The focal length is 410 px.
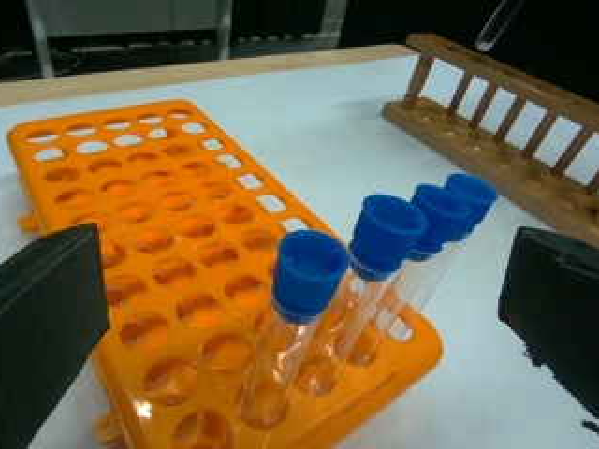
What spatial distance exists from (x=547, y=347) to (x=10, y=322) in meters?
0.09

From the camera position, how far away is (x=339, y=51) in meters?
0.67

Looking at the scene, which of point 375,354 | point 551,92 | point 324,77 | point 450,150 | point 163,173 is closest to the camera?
point 375,354

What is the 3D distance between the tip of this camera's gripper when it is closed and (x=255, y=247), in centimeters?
9.0

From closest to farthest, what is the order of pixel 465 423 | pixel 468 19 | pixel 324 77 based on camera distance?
pixel 465 423 → pixel 324 77 → pixel 468 19

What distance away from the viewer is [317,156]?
364 mm

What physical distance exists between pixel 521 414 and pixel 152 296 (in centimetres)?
18.8

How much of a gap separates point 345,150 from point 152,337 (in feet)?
0.90

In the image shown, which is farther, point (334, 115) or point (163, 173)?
point (334, 115)

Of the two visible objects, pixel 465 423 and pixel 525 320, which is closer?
pixel 525 320

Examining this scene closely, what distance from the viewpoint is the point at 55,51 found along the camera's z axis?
1.83 meters

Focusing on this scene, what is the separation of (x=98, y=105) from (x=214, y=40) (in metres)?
2.12

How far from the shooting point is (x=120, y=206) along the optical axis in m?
0.20

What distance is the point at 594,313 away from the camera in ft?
0.23

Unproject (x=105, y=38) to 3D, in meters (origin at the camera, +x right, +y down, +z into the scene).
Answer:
(-0.964, -0.928, 1.938)

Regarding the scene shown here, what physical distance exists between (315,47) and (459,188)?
104.49 inches

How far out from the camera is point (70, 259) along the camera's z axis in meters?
0.07

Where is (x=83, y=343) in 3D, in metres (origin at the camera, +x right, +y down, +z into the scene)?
(-0.041, 0.023, 0.074)

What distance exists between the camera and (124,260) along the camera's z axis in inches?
6.87

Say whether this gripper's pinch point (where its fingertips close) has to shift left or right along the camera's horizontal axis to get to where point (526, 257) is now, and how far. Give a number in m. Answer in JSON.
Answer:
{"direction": "right", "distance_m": 0.045}

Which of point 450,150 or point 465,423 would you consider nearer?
point 465,423

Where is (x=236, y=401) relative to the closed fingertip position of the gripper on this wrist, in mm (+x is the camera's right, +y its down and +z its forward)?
(-21, 52, 22)

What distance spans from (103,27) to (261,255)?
1729 mm

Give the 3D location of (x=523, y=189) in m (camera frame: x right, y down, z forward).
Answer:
(0.186, -0.029, 0.356)

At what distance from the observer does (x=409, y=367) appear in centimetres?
16.1

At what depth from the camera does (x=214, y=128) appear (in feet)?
0.90

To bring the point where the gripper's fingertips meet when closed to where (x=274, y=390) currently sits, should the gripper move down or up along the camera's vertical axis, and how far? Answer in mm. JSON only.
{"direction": "down", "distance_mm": 43}
